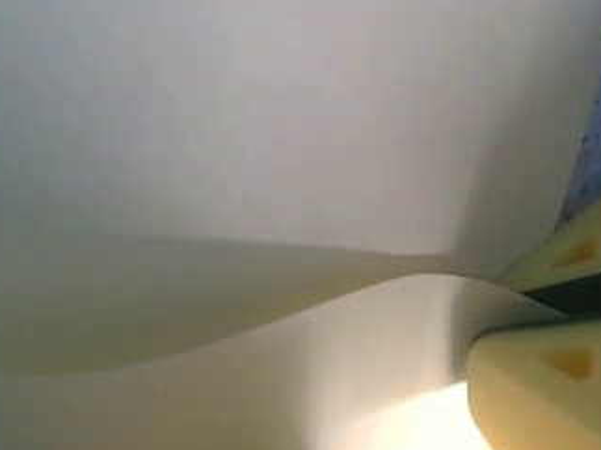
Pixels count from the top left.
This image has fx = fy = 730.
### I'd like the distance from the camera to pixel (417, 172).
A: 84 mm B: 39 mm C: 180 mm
A

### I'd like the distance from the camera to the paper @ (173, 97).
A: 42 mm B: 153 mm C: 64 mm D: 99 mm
C

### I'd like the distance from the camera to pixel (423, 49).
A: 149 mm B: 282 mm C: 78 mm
C

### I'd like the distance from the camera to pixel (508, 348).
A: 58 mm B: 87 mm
B

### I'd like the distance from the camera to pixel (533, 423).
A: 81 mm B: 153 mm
A

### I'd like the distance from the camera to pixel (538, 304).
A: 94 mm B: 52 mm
A

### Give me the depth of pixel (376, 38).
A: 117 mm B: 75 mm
B

